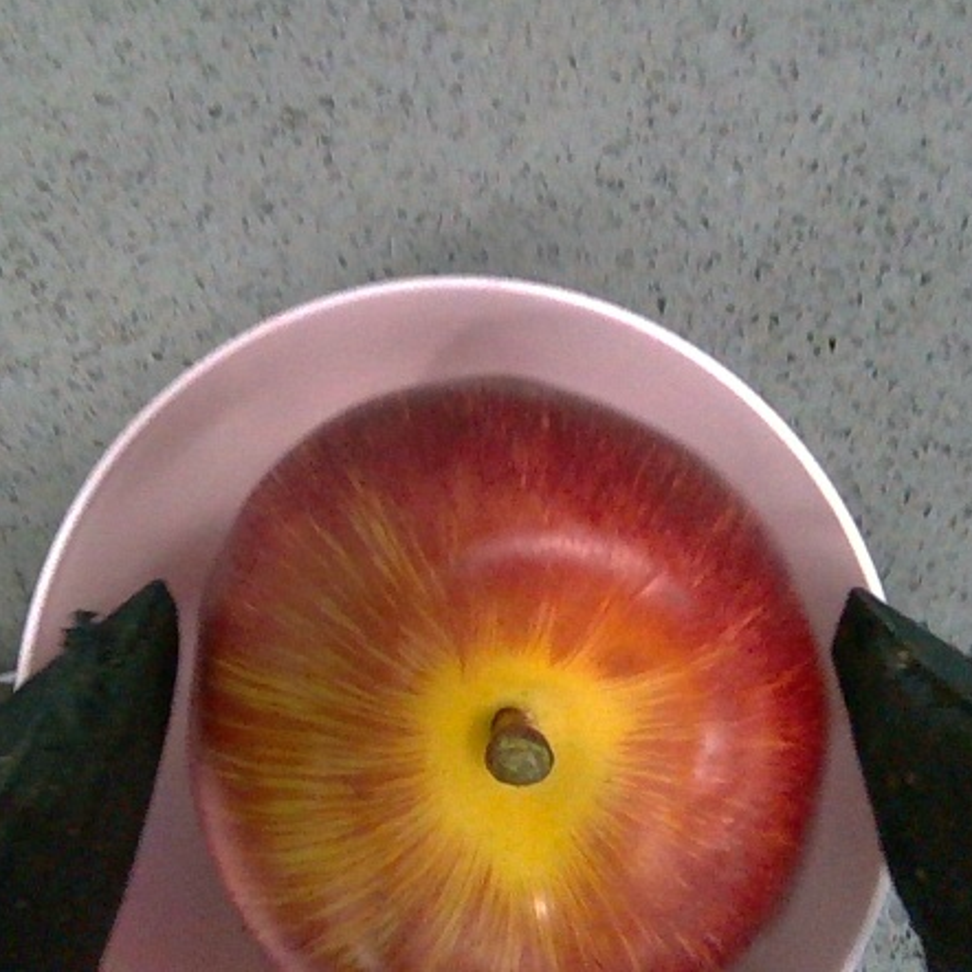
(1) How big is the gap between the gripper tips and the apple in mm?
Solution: 21 millimeters
